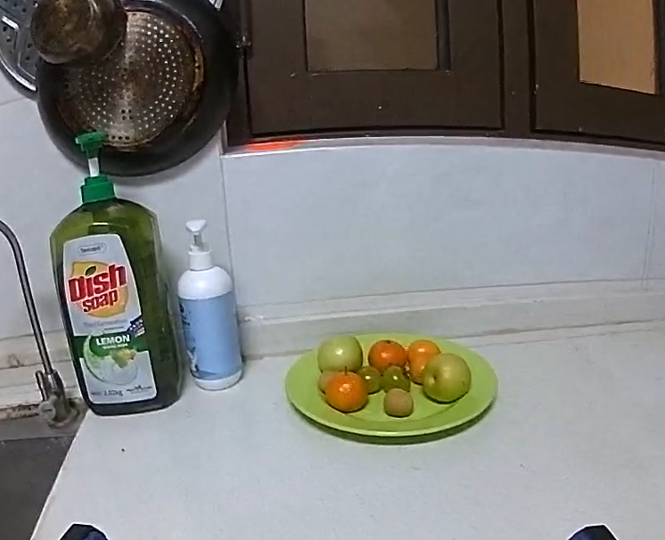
Looking at this photo, what's the depth of the surface at (266, 405)? Tell me briefly.
The camera is 55.9 centimeters from the surface at (266, 405).
Checking: how far is the surface at (75, 287) from my camera right now? Tell me briefly.
Roughly 50.1 centimeters from the viewpoint.
What's the z-distance of the surface at (1, 464) from the camera? Tell me briefly.
The camera is 53.6 centimeters from the surface at (1, 464).
